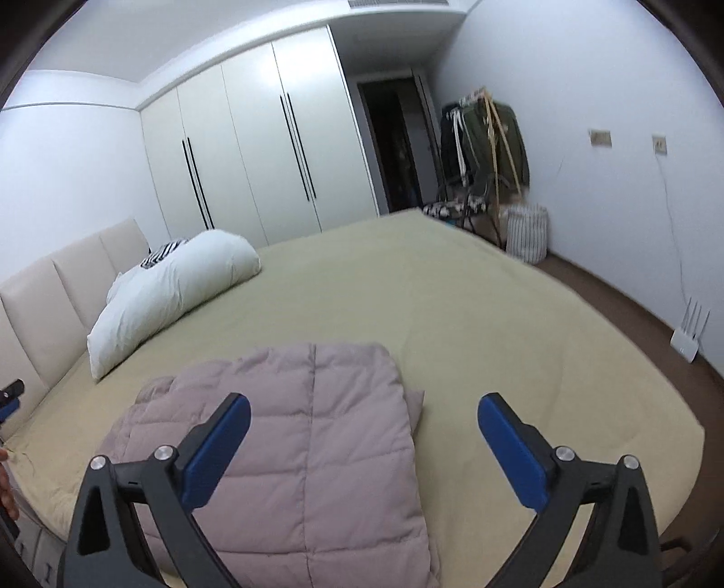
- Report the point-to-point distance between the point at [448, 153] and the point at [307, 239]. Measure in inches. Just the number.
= 65.5
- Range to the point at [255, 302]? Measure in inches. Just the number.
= 32.1
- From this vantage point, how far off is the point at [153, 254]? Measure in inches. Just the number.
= 39.0
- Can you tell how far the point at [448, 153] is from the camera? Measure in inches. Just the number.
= 84.5
